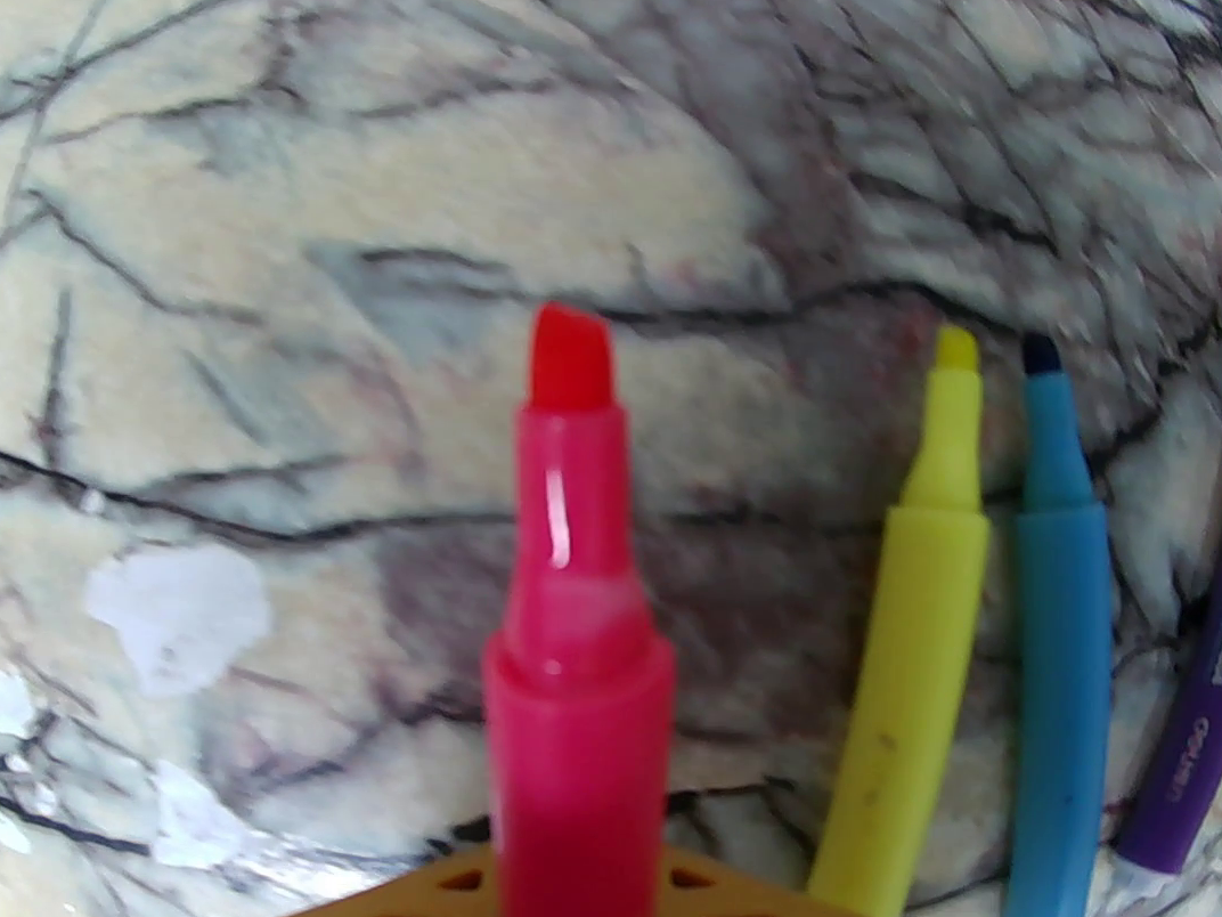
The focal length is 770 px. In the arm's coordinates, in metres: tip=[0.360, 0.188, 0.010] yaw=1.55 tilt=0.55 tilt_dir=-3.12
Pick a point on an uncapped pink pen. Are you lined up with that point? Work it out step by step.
Uncapped pink pen: at (573, 575)
Where the gripper would land: (597, 815)
Error right in the picture: about -0.001 m
Error up in the picture: about 0.037 m
Picture right, in the arm's axes = (cos(yaw), sin(yaw)) = (cos(1.55), sin(1.55)) = (0.021, 1.000)
Picture up, in the arm's axes = (-sin(yaw), cos(yaw)) = (-1.000, 0.021)
Move = error right * picture right + error up * picture up = -0.001 * (0.021, 1.000) + 0.037 * (-1.000, 0.021) = (-0.037, 0.000) m
New position = tip + move = (0.360, 0.188) + (-0.037, 0.000) = (0.323, 0.188) m
Distance to move = sqrt((-0.037)^2 + 0.000^2) = 0.037 m
Lined up (within 0.02 m)? 0.037 >= 0.02, so no
